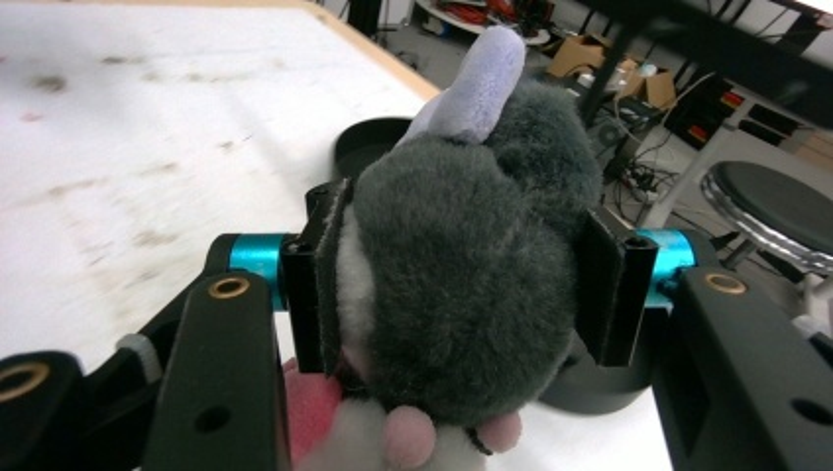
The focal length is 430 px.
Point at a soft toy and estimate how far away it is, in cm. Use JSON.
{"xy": [464, 212], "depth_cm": 8.8}
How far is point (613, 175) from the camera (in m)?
1.88
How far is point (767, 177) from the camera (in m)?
0.95
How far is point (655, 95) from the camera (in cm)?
216.5
